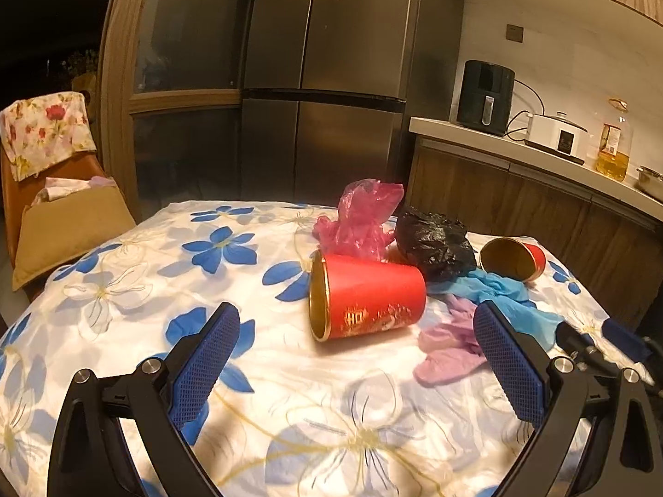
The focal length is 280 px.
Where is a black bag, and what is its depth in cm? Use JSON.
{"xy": [433, 241], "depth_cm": 28.7}
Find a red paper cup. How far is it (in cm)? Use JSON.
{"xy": [356, 297], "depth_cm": 19.4}
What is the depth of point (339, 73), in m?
0.796
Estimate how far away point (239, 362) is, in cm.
17.1
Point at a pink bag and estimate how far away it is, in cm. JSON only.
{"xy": [369, 202], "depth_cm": 30.6}
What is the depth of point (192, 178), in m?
1.070
